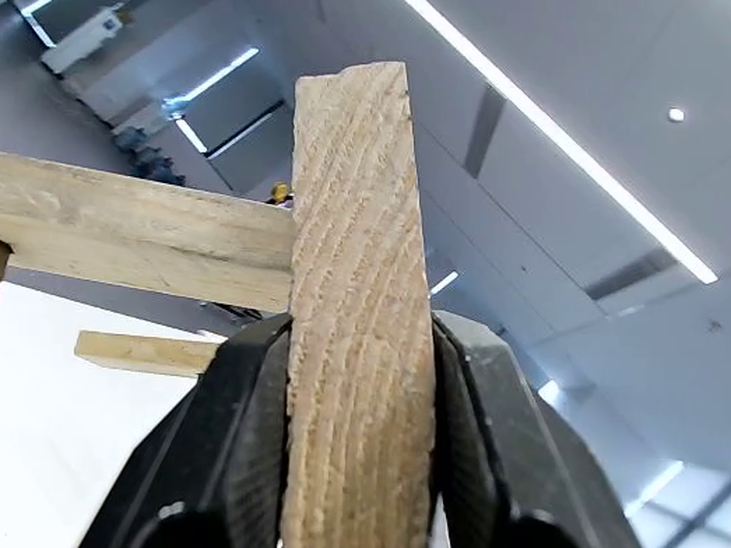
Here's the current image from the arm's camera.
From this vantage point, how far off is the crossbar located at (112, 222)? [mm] 112 mm
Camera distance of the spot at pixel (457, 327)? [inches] 3.1 in
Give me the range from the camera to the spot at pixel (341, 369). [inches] 3.0 in
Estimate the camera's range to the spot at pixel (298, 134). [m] 0.106 m
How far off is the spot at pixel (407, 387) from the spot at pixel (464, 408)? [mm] 15 mm
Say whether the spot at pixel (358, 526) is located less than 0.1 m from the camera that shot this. Yes
